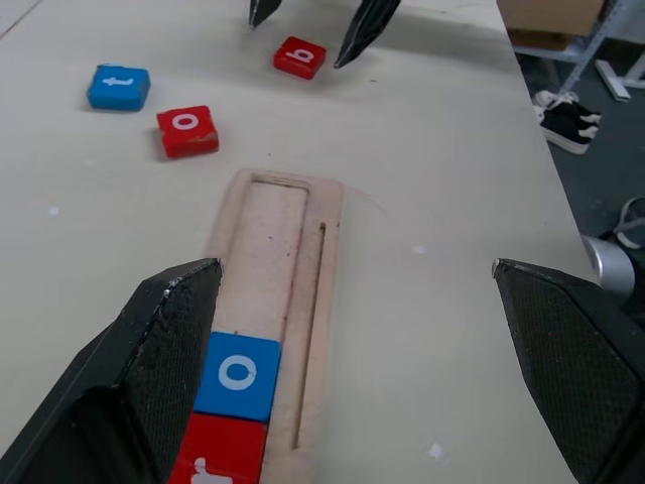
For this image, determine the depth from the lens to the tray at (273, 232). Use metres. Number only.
0.198
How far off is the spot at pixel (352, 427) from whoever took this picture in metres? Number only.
0.153
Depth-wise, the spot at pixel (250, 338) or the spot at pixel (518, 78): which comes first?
spot at pixel (250, 338)
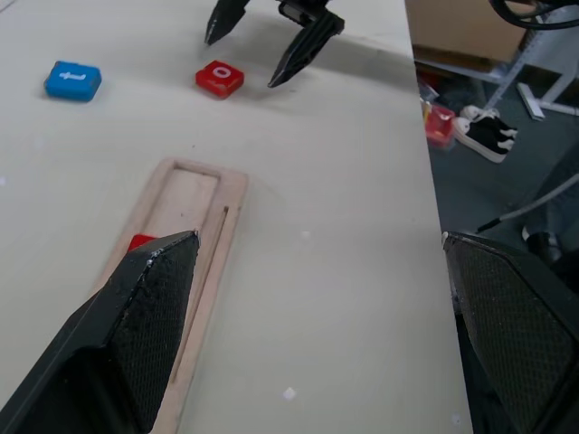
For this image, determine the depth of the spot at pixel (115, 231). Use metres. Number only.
0.204
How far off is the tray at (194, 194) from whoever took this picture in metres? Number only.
0.226
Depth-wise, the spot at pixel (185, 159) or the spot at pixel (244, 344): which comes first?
spot at pixel (244, 344)
